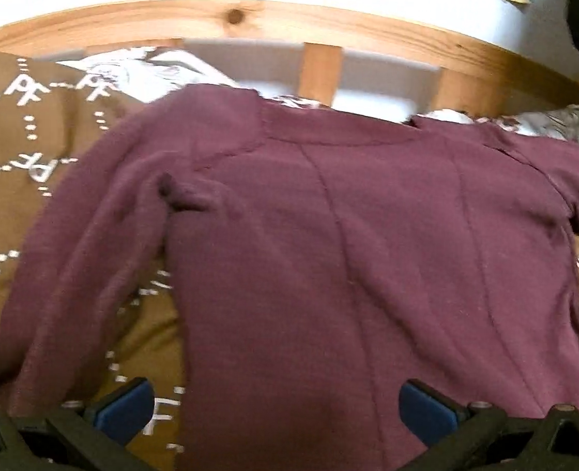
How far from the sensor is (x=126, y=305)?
0.221 metres

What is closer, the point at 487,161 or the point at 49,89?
the point at 49,89

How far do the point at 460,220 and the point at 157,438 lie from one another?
0.897 ft

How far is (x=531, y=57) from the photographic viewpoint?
50.3 centimetres

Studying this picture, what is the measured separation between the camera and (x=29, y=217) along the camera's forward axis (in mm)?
227

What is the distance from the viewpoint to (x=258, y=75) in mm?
456

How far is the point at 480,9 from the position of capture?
0.463 m

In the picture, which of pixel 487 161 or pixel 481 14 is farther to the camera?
pixel 481 14

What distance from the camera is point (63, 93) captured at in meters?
0.286

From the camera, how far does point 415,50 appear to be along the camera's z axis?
17.29 inches

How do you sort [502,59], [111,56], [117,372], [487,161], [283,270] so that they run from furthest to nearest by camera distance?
[502,59], [111,56], [487,161], [283,270], [117,372]

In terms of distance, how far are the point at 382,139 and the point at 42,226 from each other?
0.999 ft

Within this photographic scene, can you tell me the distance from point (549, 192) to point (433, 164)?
12.2 cm

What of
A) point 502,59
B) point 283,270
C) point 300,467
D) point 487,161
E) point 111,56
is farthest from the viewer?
point 502,59

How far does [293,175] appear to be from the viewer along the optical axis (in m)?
0.308

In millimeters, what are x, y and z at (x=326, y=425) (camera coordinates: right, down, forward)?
(21, 103, 190)

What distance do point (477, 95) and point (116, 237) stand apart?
502 millimetres

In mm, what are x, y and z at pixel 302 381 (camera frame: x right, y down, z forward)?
(8, 82, 205)

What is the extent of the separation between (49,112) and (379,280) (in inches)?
11.91

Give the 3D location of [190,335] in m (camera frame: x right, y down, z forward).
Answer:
(-0.059, 0.059, 0.219)

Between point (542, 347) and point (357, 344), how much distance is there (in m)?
0.160

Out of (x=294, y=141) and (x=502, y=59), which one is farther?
(x=502, y=59)

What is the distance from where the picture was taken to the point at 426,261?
0.900ft
